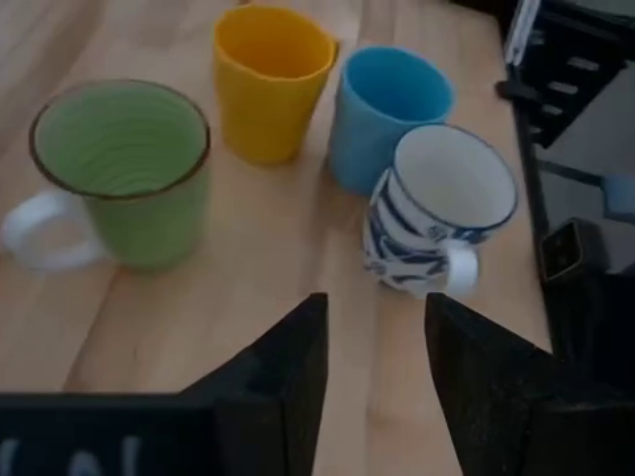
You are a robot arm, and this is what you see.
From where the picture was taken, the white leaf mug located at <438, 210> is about 26.5cm away.
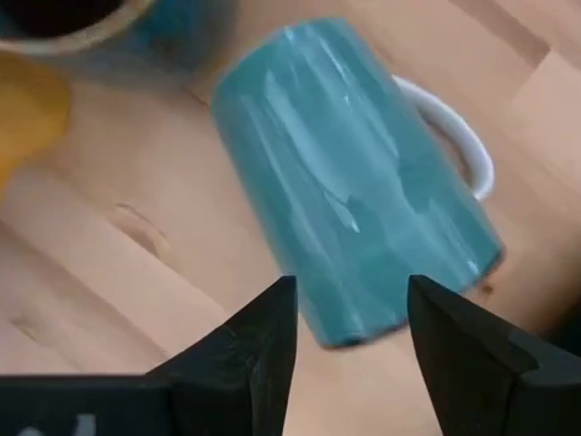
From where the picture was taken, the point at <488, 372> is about 6.3cm away.
